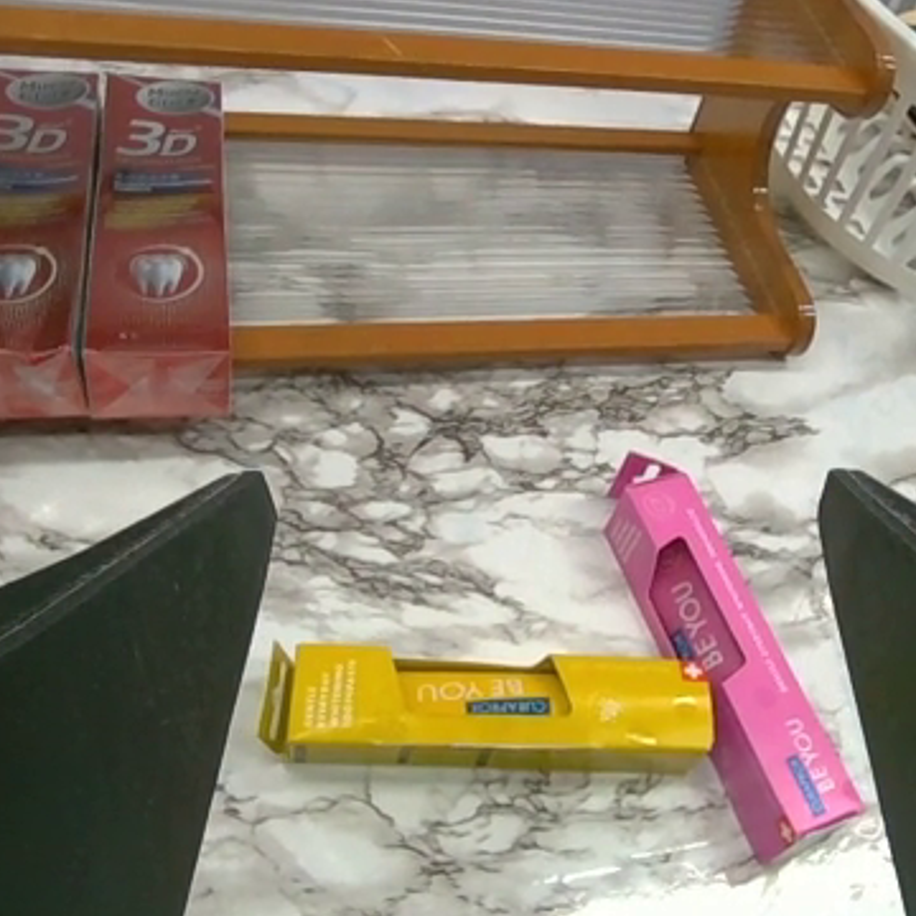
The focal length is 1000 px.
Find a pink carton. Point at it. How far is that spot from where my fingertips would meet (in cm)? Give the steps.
Where the fingertips would meet: at (539, 494), depth: about 14.9 cm
Pink carton: at (787, 782), depth: about 37.2 cm
Forward = object depth - fingertip depth = 37.2 - 14.9 = 22.3 cm
Right of the fingertips: about 8.3 cm
Down from the fingertips: about 13.6 cm
Distance = sqrt(forward^2 + right^2 + down^2) = sqrt(22.3^2 + 8.3^2 + 13.6^2) = 27.4 cm
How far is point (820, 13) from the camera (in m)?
0.52
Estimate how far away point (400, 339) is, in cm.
48.7
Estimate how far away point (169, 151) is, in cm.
48.0
